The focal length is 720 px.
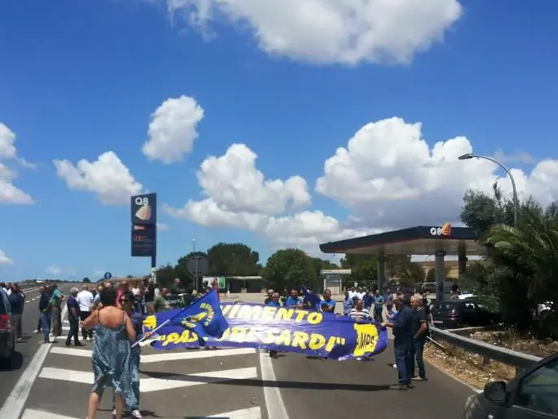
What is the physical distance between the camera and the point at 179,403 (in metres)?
10.7

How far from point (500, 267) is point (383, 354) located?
6.27 meters

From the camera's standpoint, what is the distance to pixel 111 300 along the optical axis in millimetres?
9226

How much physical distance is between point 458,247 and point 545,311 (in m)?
32.5

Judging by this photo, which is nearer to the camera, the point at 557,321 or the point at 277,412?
the point at 277,412

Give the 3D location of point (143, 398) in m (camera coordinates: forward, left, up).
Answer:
(11.13, 2.09, -2.92)

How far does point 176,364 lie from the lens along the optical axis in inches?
592

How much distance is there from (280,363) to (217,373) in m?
2.29

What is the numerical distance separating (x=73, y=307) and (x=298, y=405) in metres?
9.41

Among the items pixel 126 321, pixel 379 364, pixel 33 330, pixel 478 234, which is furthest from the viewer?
pixel 478 234

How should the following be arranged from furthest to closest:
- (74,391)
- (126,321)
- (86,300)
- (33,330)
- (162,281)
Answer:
(162,281) → (33,330) → (86,300) → (74,391) → (126,321)

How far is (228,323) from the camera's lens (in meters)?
13.6

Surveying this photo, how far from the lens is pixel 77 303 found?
19140 millimetres

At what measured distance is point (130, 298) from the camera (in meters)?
10.3

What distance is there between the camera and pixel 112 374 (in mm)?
8824

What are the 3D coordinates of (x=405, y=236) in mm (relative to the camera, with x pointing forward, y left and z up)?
(44822, -7731, -1656)

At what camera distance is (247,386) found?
12.4 m

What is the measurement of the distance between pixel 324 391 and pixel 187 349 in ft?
20.3

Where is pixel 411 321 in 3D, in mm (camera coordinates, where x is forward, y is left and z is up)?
(13094, -2375, -2006)

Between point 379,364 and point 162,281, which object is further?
point 162,281

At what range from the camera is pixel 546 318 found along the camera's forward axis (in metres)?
22.0

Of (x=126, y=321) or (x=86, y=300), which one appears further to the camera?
(x=86, y=300)

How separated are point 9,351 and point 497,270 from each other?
1540cm
